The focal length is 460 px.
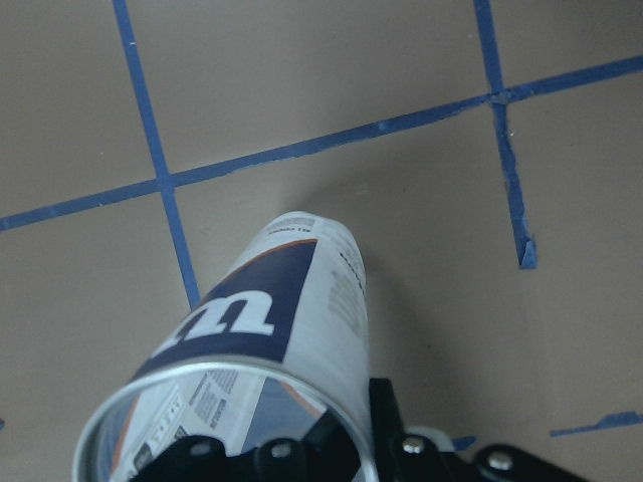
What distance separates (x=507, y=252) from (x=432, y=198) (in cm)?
6.5

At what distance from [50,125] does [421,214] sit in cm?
28.8

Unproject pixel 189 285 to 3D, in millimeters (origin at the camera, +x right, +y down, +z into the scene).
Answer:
(-105, 35, 359)

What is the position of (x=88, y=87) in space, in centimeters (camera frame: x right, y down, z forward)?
(-17.8, -11.4, 34.7)

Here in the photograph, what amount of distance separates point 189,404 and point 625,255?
0.295 metres

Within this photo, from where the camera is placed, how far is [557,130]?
0.311 m

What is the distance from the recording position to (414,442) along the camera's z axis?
114 millimetres

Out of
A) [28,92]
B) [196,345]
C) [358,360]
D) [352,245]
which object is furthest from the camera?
[28,92]

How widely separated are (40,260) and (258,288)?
0.287 metres

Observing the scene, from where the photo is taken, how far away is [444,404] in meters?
0.345

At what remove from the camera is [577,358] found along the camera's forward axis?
1.078 feet

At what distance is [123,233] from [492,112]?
0.937 ft

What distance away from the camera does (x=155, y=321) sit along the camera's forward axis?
0.367 metres

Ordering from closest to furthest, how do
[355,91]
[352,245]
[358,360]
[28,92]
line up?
[358,360], [352,245], [355,91], [28,92]

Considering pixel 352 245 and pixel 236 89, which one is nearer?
pixel 352 245

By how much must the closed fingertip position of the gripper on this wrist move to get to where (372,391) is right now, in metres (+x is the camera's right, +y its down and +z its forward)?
(0.003, -0.010, -0.012)

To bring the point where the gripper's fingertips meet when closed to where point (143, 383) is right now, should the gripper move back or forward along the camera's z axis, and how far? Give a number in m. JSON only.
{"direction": "back", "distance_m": 0.028}

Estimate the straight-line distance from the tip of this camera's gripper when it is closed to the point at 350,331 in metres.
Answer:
0.027

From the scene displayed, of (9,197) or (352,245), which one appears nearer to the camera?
(352,245)

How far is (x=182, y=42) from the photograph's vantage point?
33.4 centimetres

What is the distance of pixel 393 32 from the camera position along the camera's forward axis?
315mm

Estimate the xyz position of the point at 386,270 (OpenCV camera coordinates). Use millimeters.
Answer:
(44, 22, 338)

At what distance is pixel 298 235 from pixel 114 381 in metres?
0.241

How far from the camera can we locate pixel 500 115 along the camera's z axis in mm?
314

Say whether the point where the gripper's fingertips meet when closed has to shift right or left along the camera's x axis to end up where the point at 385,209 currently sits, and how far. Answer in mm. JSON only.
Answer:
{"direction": "right", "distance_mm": 31}

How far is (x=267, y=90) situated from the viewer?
331 mm

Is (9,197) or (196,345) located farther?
(9,197)
